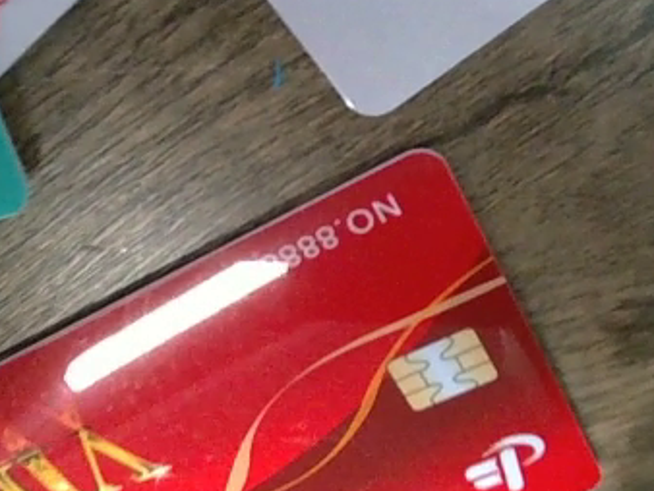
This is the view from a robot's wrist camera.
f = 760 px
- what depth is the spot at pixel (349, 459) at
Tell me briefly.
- Roughly 3.8 in.
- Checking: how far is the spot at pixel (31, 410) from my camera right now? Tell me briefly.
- Close to 3.6 in.
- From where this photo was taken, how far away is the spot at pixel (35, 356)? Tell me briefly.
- I'd estimate 3.4 in.
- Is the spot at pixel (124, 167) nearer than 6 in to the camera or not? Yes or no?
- Yes
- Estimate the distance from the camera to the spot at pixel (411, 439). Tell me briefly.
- Close to 3.8 in.
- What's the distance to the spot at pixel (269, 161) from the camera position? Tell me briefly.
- 3.0 in, roughly.
